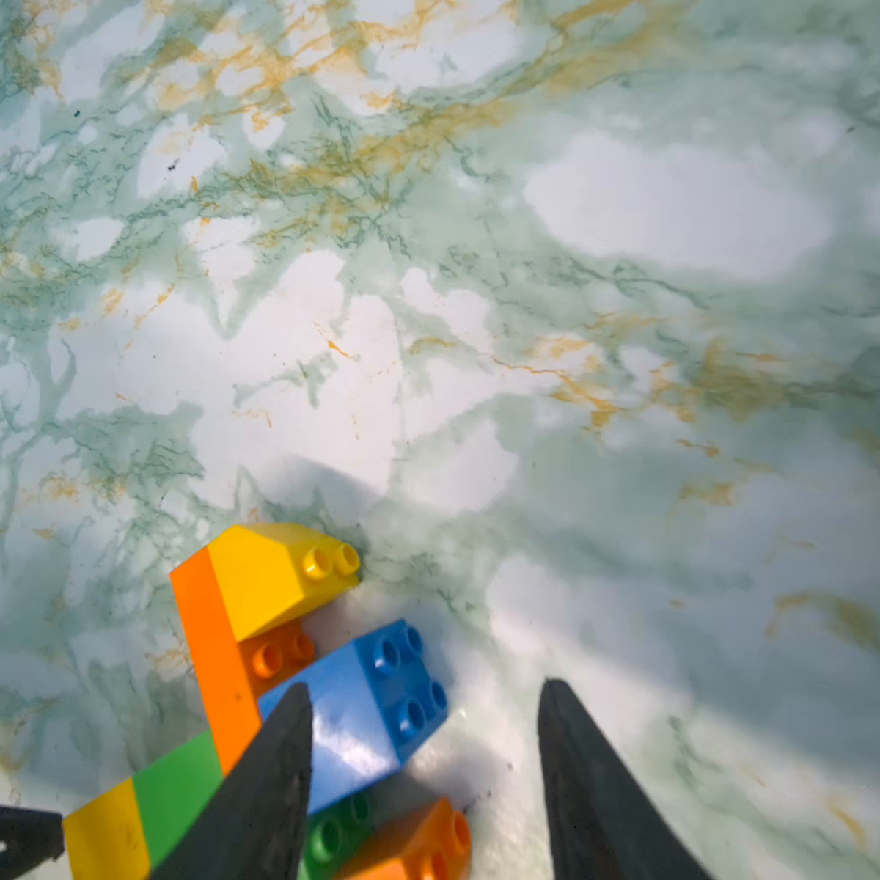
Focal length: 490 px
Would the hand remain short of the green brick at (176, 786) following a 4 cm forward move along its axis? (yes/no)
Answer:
No.
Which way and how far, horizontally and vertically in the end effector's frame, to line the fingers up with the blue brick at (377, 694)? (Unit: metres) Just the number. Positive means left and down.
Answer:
[0.010, 0.025]
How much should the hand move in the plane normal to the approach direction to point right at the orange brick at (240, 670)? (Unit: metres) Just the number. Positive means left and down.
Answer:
[0.051, 0.035]
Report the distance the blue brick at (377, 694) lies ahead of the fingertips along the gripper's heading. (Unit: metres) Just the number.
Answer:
0.022
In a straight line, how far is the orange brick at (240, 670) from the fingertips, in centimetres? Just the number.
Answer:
7.2
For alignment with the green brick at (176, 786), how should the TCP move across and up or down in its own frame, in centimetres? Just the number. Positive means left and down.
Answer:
[7.2, 6.9]
